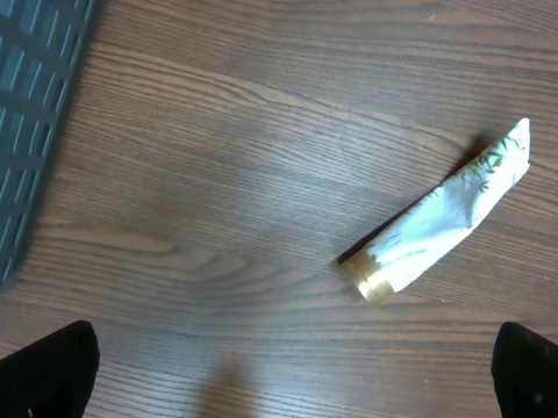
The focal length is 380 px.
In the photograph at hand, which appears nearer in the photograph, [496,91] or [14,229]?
[14,229]

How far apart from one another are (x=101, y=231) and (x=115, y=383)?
0.463ft

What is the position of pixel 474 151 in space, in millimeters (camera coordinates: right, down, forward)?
(191, -56, 361)

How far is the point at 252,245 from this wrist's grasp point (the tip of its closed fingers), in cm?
25.8

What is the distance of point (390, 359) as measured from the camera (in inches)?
14.34

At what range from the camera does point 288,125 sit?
349mm

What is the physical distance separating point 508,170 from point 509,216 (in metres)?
0.066

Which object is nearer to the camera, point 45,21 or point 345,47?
point 45,21

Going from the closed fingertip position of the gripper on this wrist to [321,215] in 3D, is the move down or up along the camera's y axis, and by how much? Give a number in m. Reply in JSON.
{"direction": "up", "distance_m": 0.028}

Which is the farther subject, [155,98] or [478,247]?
[478,247]

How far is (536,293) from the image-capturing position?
14.61 inches

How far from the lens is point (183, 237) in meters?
0.347

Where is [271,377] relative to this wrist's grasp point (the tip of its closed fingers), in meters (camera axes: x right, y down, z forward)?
(-0.009, 0.127, 0.262)

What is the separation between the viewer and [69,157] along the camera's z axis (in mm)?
338

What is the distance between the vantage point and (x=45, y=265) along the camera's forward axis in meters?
0.341

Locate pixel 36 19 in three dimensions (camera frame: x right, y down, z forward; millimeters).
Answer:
(-145, -114, 229)

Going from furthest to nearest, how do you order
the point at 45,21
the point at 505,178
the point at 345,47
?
the point at 345,47 > the point at 505,178 > the point at 45,21

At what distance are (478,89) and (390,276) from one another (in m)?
0.206

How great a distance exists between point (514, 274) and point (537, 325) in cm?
6.0

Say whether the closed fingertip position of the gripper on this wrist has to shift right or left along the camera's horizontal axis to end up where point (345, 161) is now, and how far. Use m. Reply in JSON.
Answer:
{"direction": "right", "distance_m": 0.061}

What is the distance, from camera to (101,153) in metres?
0.340

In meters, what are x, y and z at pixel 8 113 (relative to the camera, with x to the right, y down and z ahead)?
(-0.165, -0.059, 0.234)

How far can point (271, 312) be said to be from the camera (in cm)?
35.5

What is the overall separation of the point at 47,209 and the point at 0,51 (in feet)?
0.550

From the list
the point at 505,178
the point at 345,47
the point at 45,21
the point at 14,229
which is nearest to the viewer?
the point at 45,21

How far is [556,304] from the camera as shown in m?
0.373

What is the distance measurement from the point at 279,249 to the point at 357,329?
109 mm
